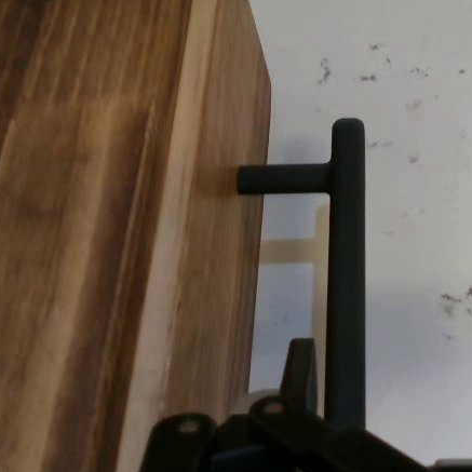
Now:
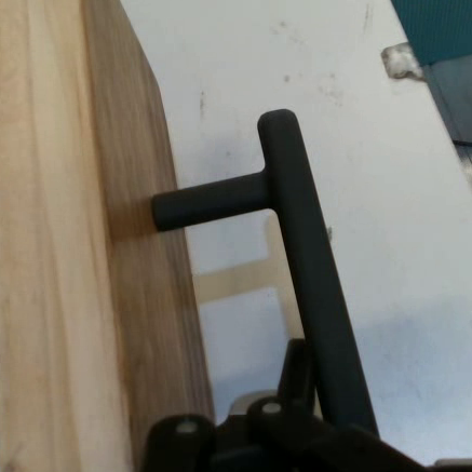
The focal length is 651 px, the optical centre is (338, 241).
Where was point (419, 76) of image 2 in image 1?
out of view
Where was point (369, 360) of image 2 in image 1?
out of view
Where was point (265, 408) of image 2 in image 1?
on the gripper
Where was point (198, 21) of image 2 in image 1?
out of view
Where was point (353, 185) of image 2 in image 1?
out of view
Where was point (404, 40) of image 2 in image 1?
out of view
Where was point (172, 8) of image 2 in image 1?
out of view
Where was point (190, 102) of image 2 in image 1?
out of view
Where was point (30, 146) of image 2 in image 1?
out of view
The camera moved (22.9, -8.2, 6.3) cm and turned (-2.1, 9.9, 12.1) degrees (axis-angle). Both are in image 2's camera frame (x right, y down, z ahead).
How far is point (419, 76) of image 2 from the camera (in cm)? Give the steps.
In image 1: out of view, so can't triangulate
Depth by eye ≈ 32.2 cm
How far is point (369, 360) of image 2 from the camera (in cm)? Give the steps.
In image 1: out of view, so can't triangulate
Depth by eye ≈ 26.6 cm
